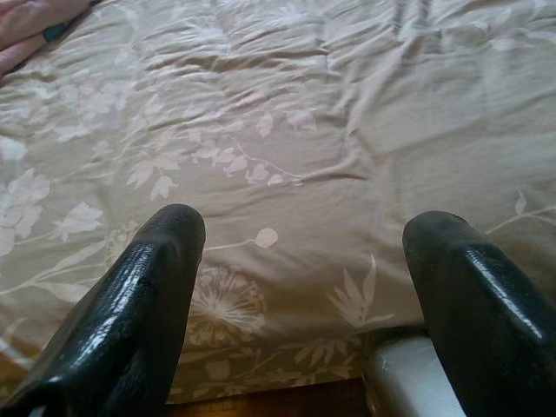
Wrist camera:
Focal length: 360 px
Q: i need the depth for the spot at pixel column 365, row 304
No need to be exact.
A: About 0.30 m from the camera.
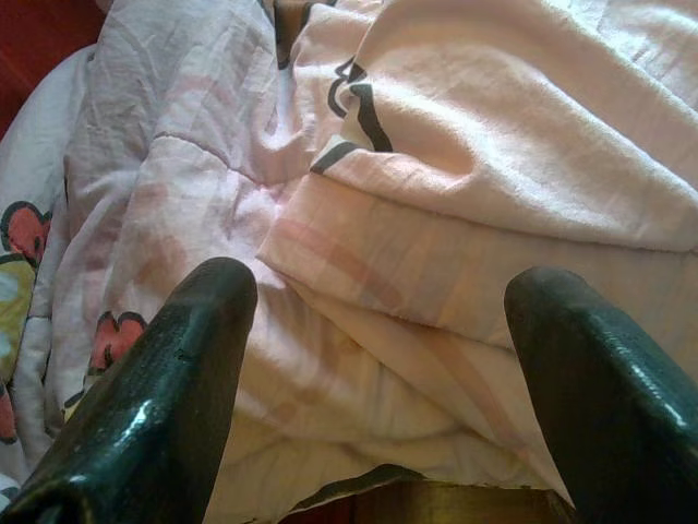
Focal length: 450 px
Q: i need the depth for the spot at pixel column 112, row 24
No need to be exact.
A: About 0.26 m from the camera.
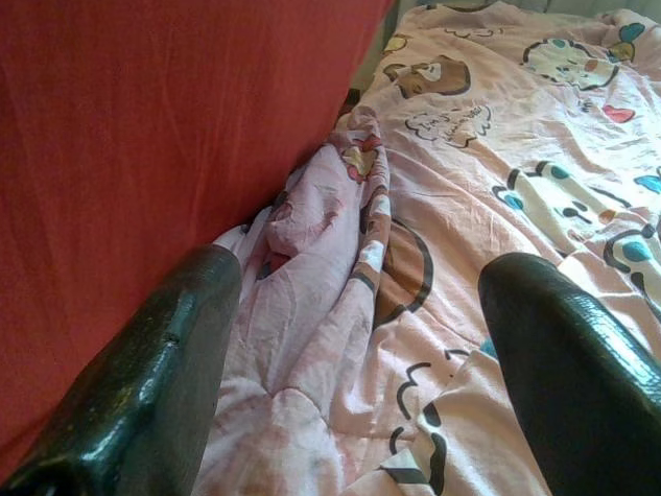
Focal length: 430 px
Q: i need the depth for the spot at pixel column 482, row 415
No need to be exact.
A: About 0.29 m from the camera.
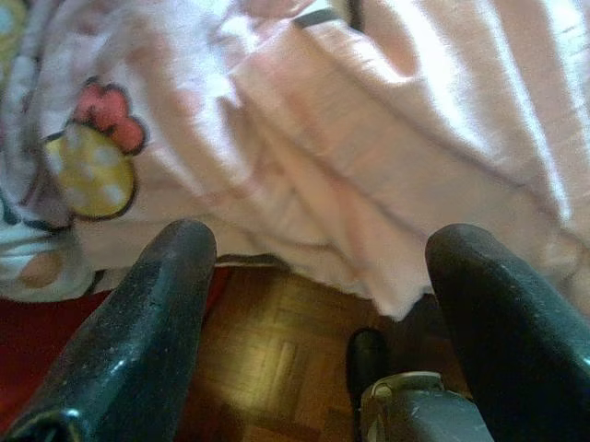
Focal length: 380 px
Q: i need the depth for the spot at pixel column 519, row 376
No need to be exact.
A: About 0.06 m from the camera.
